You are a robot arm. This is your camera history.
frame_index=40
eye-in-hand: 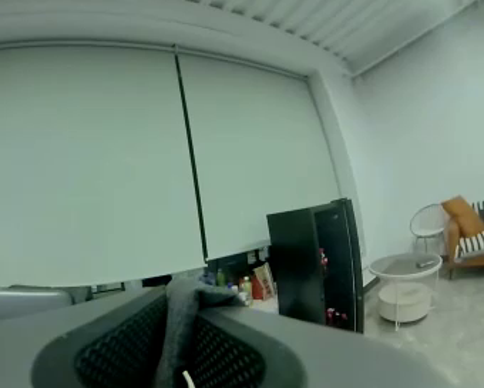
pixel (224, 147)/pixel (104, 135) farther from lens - pixel (224, 147)
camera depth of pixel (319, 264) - 120cm
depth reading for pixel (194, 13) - 148cm
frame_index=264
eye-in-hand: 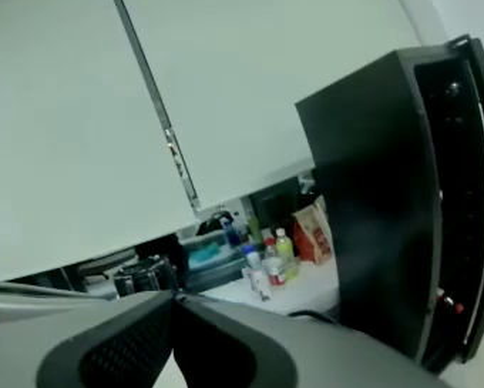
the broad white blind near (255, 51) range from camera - 81cm
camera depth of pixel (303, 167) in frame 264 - 93cm
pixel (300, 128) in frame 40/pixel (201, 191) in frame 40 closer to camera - pixel (201, 191) in frame 40
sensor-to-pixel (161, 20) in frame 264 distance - 68cm
